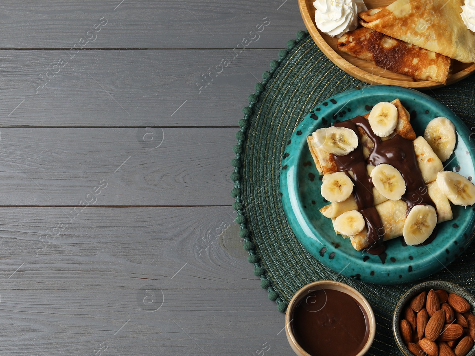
the crepe at <395, 55> → the bowl of almonds at <438, 325> length: 26.1cm
the spot at pixel <137, 29> camera depth: 70.9cm
Distance (the banana slice at <336, 140>, the teal ceramic plate at <397, 254>): 11.8cm
the teal ceramic plate at <397, 254> z distance from camera: 60.0cm
the banana slice at <336, 140> range from camera: 60.4cm
the bowl of almonds at <438, 325> distance from viewpoint: 58.4cm
